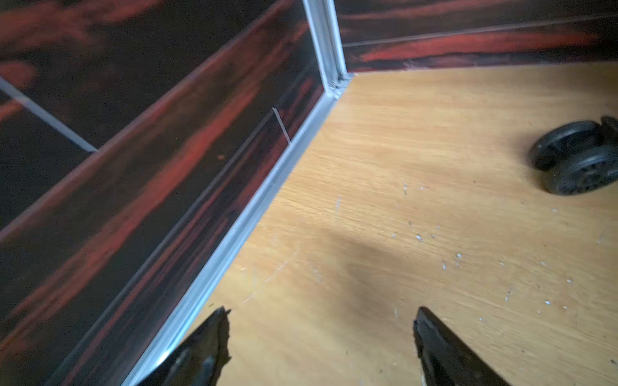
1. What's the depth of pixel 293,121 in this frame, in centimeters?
42.3
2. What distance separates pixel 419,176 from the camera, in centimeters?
26.2
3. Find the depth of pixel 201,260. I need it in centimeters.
31.5
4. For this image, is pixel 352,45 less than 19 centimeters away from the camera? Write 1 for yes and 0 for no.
0
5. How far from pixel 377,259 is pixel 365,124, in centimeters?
20.9
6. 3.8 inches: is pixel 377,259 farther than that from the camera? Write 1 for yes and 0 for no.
1
